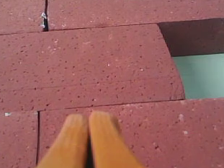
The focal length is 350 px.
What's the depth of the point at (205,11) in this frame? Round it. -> ~41 centimeters.
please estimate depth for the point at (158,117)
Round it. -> ~29 centimeters.
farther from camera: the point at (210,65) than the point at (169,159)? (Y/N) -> Y.
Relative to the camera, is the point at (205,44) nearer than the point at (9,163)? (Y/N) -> N.
